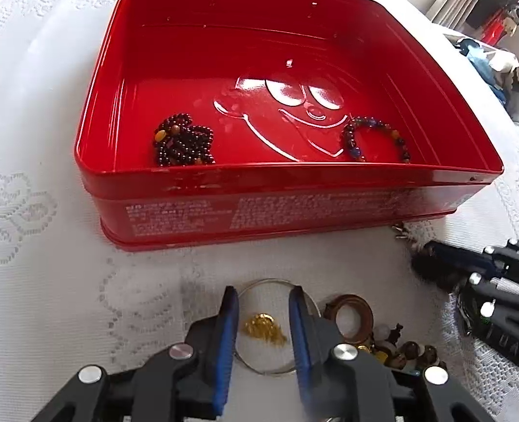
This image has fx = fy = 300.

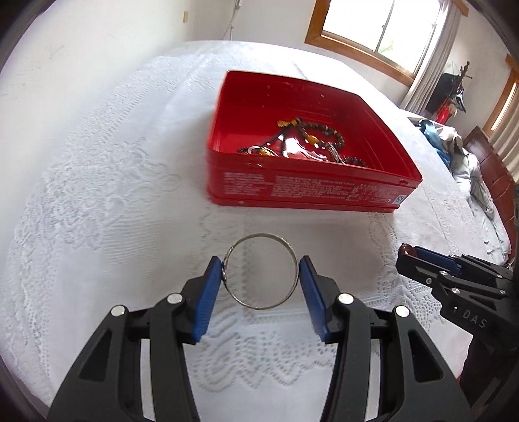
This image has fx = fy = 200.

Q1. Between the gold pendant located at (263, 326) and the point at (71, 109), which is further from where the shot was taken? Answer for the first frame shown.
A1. I'd go with the point at (71, 109).

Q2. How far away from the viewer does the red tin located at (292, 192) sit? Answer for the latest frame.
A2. The depth is 0.189 metres.

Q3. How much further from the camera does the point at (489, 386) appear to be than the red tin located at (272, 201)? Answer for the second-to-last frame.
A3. The gap is 0.024 metres.

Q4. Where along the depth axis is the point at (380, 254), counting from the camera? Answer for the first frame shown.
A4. Depth: 0.179 metres.

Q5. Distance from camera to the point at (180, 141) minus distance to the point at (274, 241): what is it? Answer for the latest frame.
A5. It's 0.060 metres farther away.

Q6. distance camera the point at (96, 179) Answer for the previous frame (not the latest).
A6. Somewhere near 0.087 metres.

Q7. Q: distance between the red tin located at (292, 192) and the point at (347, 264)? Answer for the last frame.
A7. 0.092 metres or so.

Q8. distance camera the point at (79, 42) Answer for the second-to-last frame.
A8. Around 0.208 metres.

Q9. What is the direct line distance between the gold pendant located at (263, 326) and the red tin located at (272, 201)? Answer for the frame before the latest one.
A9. I'd say 0.063 metres.

